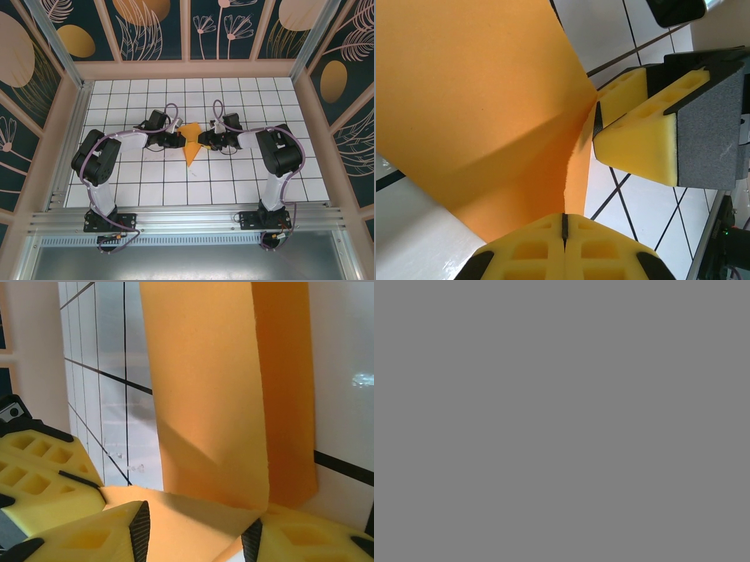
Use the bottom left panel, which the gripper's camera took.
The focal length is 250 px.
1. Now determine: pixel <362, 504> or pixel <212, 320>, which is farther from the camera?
Pixel <212, 320>.
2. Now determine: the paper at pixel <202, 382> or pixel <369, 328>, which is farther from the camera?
The paper at pixel <202, 382>.
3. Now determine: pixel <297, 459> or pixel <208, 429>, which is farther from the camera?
Pixel <208, 429>.
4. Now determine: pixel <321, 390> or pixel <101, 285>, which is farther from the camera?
Pixel <101, 285>.
